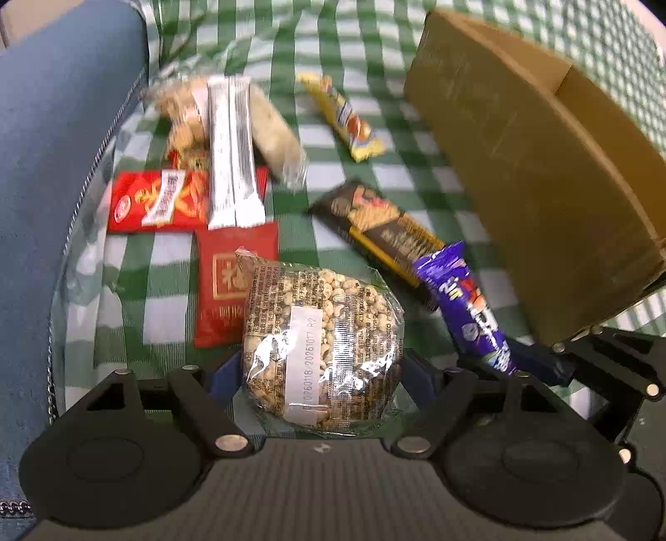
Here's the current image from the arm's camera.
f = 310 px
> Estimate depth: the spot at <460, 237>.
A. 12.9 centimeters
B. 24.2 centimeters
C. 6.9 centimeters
B.
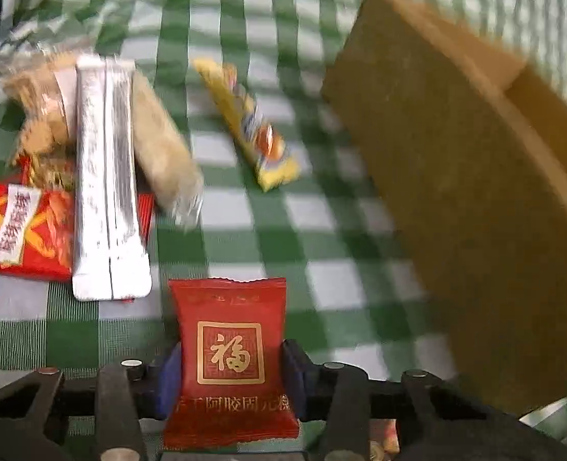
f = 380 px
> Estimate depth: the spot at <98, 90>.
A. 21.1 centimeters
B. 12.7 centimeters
A.
